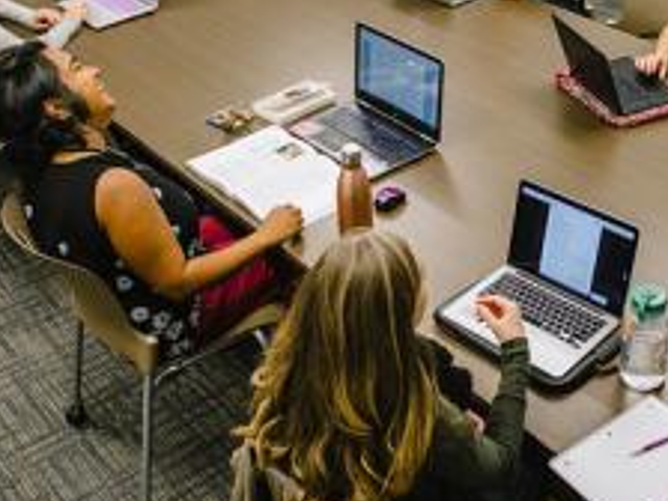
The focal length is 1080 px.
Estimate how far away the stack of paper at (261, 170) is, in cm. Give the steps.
Endpoints: (221, 145), (332, 215)
True span ≈ 34.5 cm
Apparent span = √((332 − 221)² + (215 − 145)²) = 131 px
Distance from the camera = focal length × true span ÷ apparent span = 1080 × 34.5 ÷ 131 = 284.4 cm
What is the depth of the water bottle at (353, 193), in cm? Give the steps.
Endpoints: (348, 143), (358, 230)
True span ≈ 20.9 cm
Apparent span = √((358 − 348)² + (230 − 143)²) = 88 px
Distance from the camera = focal length × true span ÷ apparent span = 1080 × 20.9 ÷ 88 = 256.5 cm
